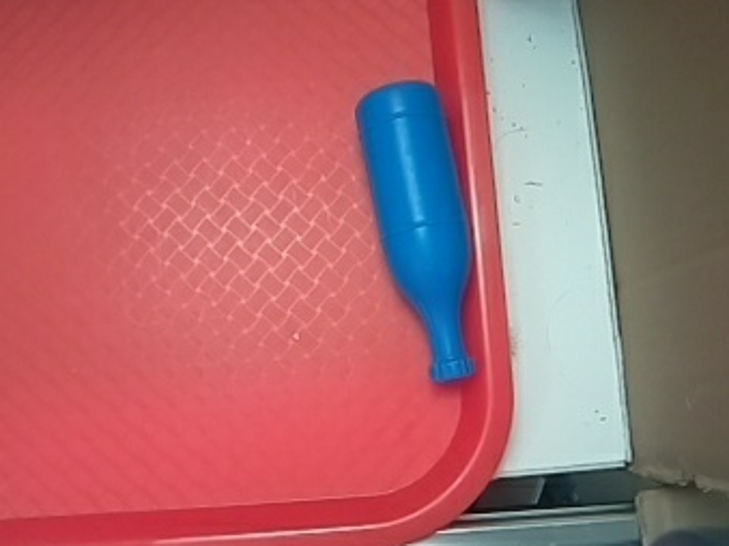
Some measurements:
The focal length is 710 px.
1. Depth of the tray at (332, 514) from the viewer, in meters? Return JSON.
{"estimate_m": 0.272}
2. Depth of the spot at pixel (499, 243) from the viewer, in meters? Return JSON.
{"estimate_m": 0.299}
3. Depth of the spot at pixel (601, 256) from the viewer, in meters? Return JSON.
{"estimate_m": 0.300}
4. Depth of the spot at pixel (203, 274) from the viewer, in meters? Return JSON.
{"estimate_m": 0.289}
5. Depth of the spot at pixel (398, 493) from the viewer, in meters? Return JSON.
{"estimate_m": 0.279}
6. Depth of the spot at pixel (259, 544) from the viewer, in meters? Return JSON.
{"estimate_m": 0.264}
